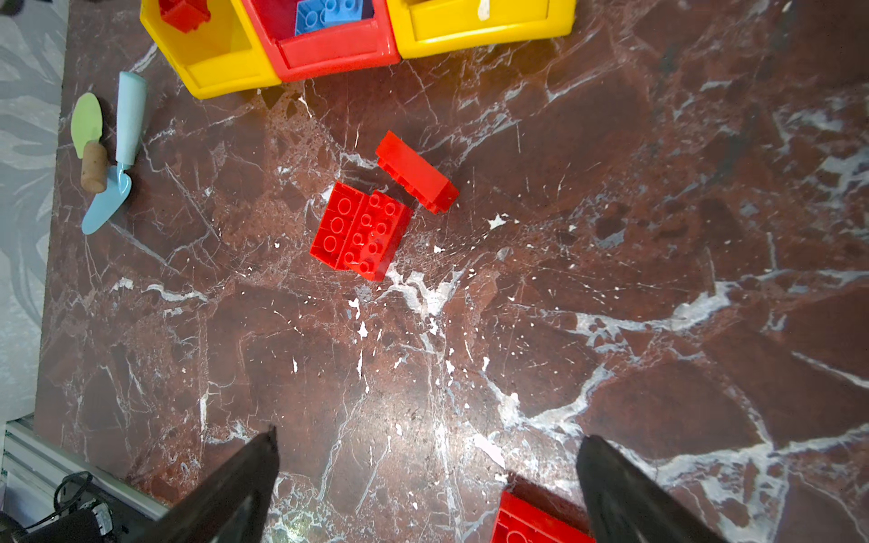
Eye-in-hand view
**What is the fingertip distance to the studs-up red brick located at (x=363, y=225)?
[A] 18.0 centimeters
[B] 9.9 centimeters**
A

